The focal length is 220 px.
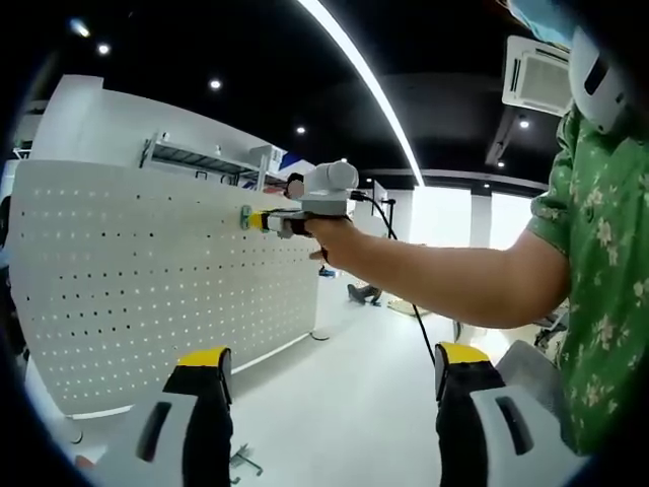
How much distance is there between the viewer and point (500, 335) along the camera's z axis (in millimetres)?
564

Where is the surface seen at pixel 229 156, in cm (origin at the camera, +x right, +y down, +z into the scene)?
(-148.4, -135.7, 272.2)

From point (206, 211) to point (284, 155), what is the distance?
3.964 metres

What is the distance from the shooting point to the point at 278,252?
1.509 ft

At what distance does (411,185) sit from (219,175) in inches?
182.93

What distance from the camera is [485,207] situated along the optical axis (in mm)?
4510

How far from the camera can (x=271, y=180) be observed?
302.5 centimetres

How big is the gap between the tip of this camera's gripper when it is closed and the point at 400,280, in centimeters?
16.5

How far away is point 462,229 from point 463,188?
112.3 cm

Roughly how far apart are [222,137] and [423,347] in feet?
10.904

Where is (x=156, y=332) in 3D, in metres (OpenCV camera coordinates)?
(-0.263, 0.127, 0.227)

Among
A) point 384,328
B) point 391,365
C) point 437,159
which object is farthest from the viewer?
point 437,159

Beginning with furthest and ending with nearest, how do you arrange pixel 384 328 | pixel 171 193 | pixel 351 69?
pixel 351 69, pixel 384 328, pixel 171 193

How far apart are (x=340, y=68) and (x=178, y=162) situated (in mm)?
2228

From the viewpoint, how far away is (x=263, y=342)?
0.440m

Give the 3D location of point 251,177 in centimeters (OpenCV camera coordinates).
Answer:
(-117.9, -108.0, 297.2)

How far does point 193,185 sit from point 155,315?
0.205 meters

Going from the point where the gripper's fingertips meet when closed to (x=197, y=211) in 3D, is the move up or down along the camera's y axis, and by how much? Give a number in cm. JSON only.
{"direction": "up", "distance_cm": 10.7}

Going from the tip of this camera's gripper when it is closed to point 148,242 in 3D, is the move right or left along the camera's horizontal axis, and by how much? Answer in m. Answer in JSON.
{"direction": "left", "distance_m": 0.248}

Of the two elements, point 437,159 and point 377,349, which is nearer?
point 377,349

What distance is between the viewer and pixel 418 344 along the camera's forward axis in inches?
22.49

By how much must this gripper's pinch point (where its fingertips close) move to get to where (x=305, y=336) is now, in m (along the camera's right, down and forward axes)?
(-0.068, 0.207, 0.466)

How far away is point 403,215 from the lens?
532.8cm

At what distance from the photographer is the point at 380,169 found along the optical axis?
503.3 centimetres

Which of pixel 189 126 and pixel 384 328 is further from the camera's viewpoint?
pixel 189 126

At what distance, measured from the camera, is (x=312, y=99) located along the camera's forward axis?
8.260 feet

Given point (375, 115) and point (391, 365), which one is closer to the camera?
point (391, 365)
